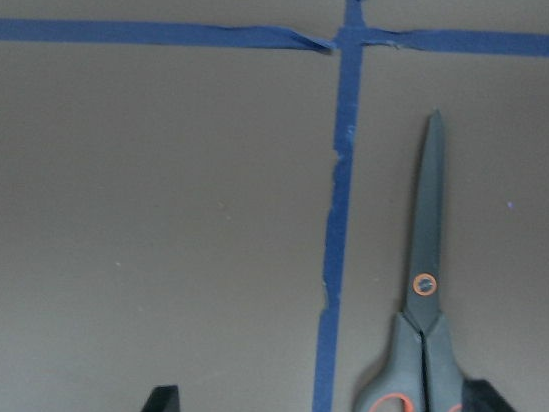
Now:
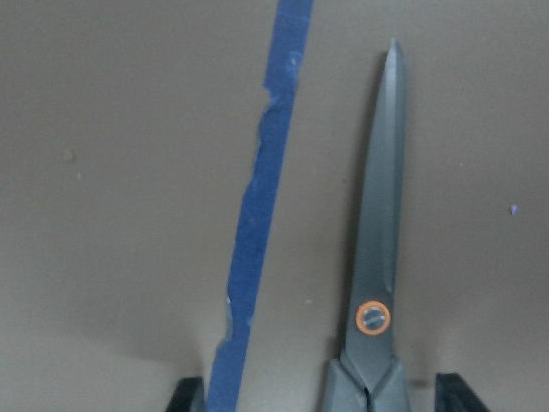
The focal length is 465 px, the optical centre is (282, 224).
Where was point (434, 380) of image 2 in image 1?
[466, 323]
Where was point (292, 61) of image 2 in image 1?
[349, 131]
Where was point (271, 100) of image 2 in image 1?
[339, 157]
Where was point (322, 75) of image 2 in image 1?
[369, 137]
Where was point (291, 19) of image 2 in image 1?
[346, 106]
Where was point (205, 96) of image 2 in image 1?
[298, 160]
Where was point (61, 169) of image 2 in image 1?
[218, 214]
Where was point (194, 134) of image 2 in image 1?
[294, 184]
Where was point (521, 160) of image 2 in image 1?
[509, 173]
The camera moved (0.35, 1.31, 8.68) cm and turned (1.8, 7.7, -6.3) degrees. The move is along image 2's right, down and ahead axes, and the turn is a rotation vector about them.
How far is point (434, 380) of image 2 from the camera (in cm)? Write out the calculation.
In image 1: (466, 323)
Lens distortion: small
Without the rotation = (466, 323) rotated by (-1.8, -7.7, 6.3) degrees = (386, 350)
Parallax in x = 386 - 434 = -48 px
Pixels from centre = 386 - 282 = 104 px
Depth = (focal length * move right - pixels from centre * move ahead) / parallax = (465 * 0.35 - 104 * 8.68) / (-48) = (162.75 - 902.72) / (-48) = -739.97 / (-48) = 15.4 cm
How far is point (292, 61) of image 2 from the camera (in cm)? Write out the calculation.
In image 1: (349, 131)
Lens distortion: small
Without the rotation = (349, 131) rotated by (-1.8, -7.7, 6.3) degrees = (295, 151)
Parallax in y = 151 - 61 = 90 px
Pixels from centre = 151 - 224 = -73 px
Depth = (focal length * move down - pixels from centre * move ahead) / parallax = (465 * 1.31 - (-73) * 8.68) / 90 = (609.15 - (-633.64)) / 90 = 1242.79 / 90 = 13.8 cm
